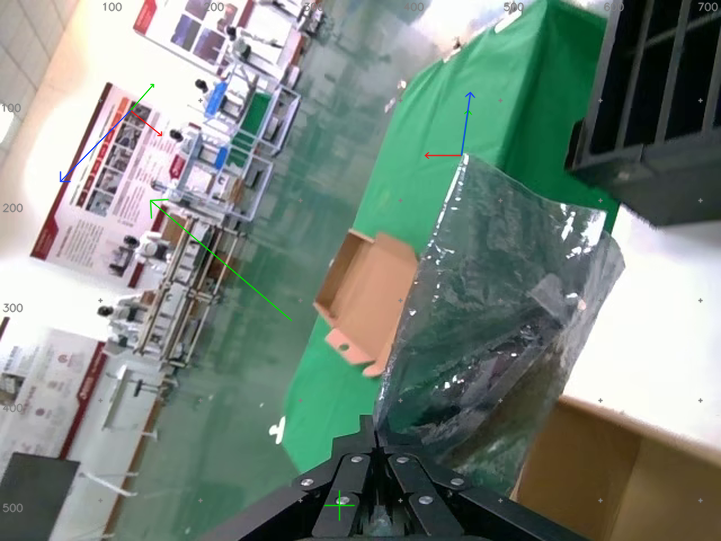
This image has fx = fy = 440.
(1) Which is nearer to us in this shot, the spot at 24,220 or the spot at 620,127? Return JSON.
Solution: {"value": "spot at 620,127"}
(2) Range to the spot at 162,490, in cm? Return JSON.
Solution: {"value_cm": 631}
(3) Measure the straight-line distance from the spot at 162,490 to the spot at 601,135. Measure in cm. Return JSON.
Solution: {"value_cm": 740}
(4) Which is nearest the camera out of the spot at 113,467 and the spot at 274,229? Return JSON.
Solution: {"value": "spot at 274,229"}
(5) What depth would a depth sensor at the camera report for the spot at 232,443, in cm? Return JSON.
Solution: {"value_cm": 469}
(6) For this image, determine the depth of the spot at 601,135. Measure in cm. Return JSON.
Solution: {"value_cm": 46}
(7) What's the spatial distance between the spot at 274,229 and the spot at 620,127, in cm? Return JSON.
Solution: {"value_cm": 611}
